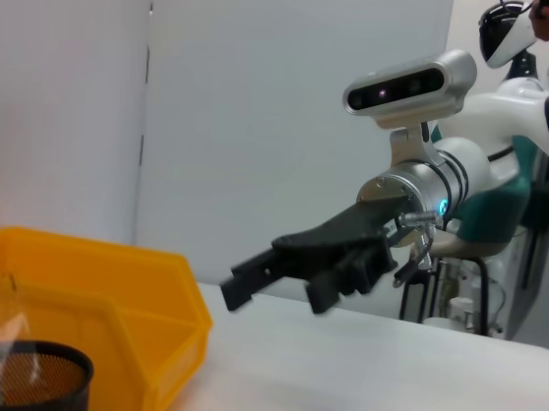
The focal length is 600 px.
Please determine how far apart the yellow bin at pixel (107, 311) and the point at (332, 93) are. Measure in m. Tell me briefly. ~0.490 m
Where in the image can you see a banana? I can't tell, because I don't see any banana.
